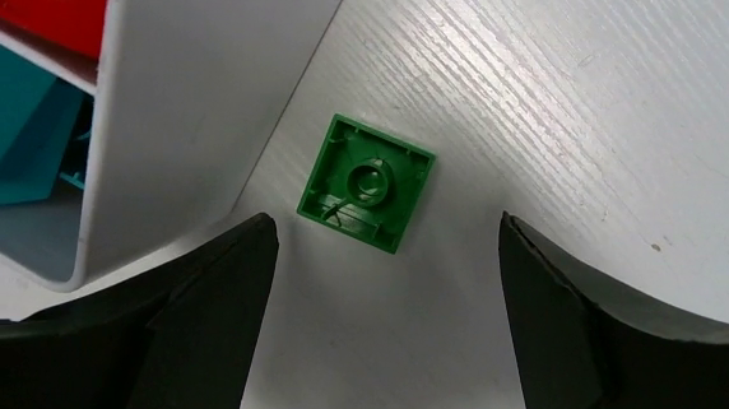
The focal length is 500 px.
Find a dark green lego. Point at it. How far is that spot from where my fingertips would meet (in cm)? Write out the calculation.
Where the fingertips would meet: pixel (387, 226), depth ~ 14.9 cm
Dark green lego: pixel (370, 175), depth ~ 15.0 cm
Ahead = object depth - fingertip depth = 15.0 - 14.9 = 0.1 cm
Right of the fingertips ~ -0.5 cm
Down from the fingertips ~ -1.5 cm
Distance = sqrt(ahead**2 + right**2 + down**2) = sqrt(0.1**2 + (-0.5)**2 + (-1.5)**2) = 1.6 cm
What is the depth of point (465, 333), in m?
0.170
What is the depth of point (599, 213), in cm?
16.3
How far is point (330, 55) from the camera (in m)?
0.164
